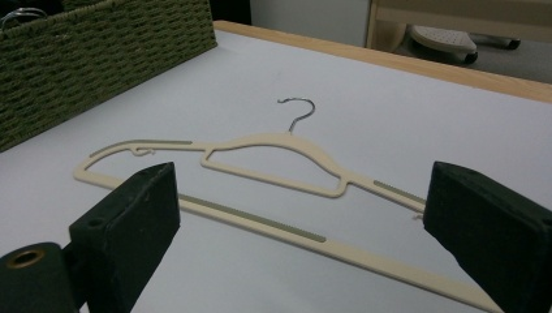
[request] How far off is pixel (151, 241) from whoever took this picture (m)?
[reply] Looks like 0.074 metres.
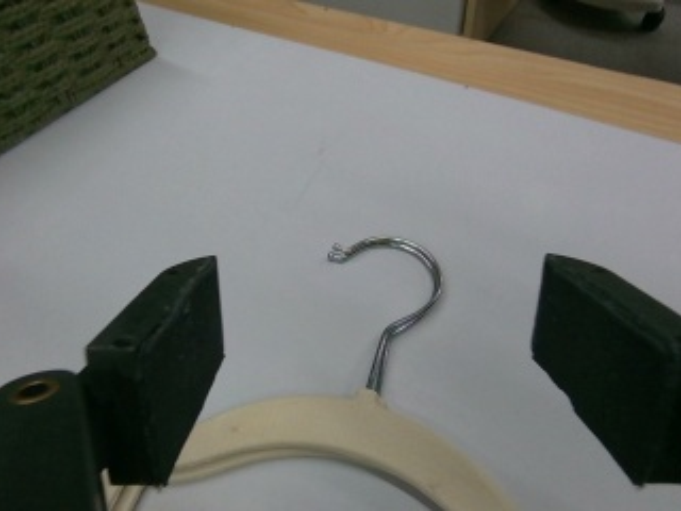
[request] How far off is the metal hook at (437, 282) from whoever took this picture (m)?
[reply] Looks like 0.203 metres.
